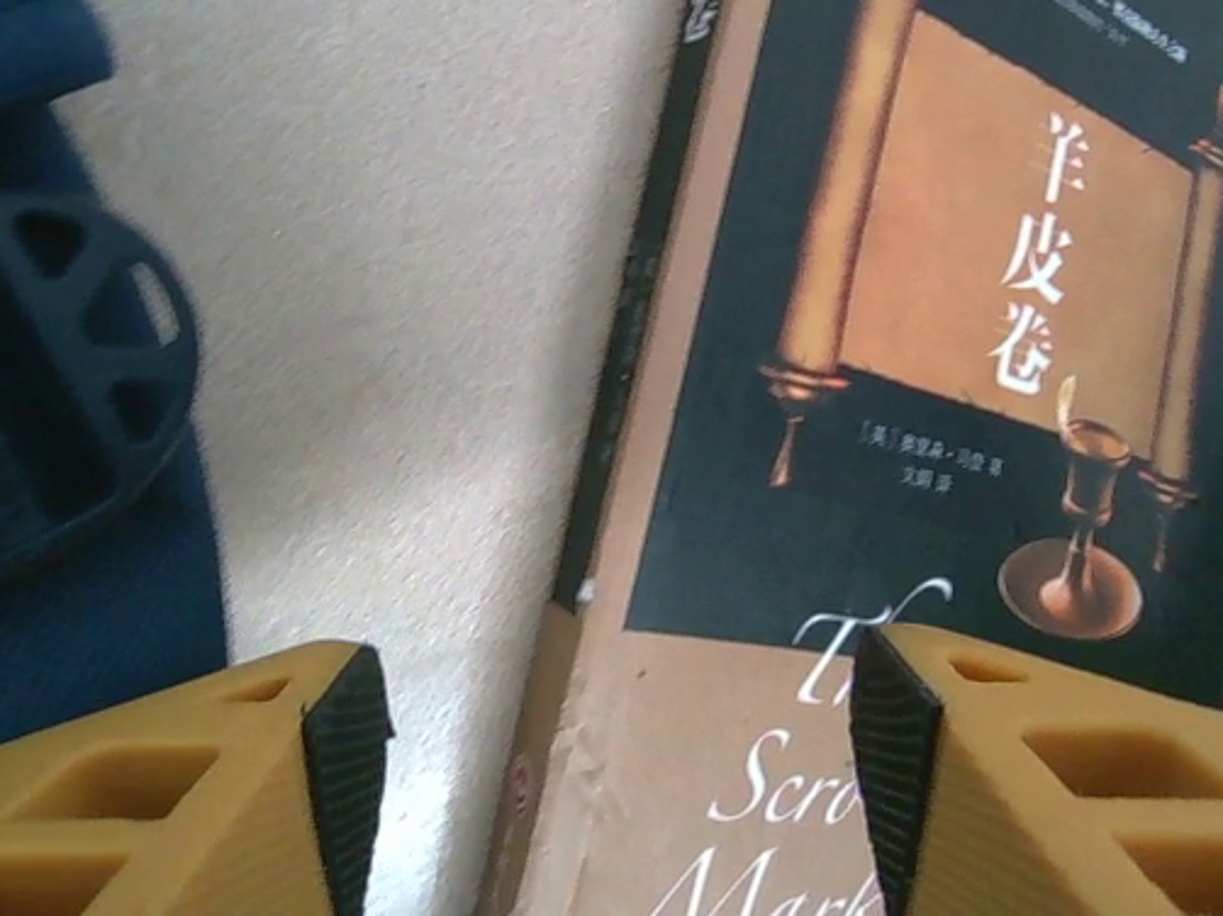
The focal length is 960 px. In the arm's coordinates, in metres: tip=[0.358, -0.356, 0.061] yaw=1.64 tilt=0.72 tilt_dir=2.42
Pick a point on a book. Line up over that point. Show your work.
Book: at (948, 320)
Spot straight below the gripper: (447, 589)
Gap right in the image ≈ 0.082 m
Gap up in the image ≈ 0.037 m
Image right, in the arm's axes = (cos(yaw), sin(yaw)) = (cos(1.64), sin(1.64)) = (-0.069, 0.998)
Image up, in the arm's axes = (-sin(yaw), cos(yaw)) = (-0.998, -0.069)
Move = gap right * image right + gap up * image up = 0.082 * (-0.069, 0.998) + 0.037 * (-0.998, -0.069) = (-0.043, 0.079) m
Target = tip + move = (0.358, -0.356) + (-0.043, 0.079) = (0.315, -0.277) m
Length of the move = sqrt((-0.043)^2 + 0.079^2) = 0.090 m
Lined up to begin with (within 0.02 m)? 0.090 >= 0.02, so no
